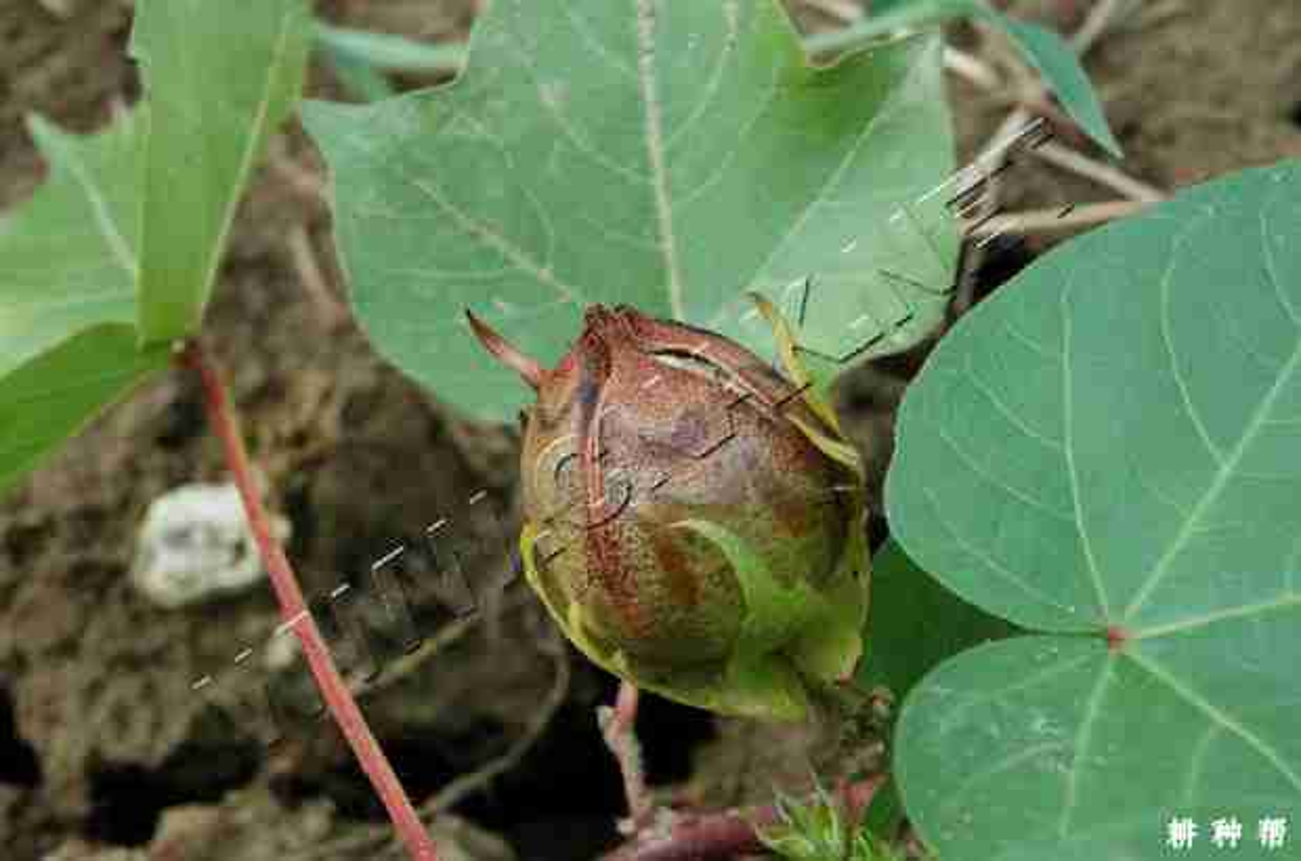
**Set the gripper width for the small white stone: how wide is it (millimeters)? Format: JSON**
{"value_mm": 16}

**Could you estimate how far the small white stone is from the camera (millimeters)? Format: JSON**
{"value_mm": 364}

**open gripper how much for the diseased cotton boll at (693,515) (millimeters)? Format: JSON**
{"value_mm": 33}

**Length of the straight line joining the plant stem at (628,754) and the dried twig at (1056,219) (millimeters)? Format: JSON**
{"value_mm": 122}

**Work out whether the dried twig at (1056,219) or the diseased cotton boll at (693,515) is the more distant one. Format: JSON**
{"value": "dried twig"}

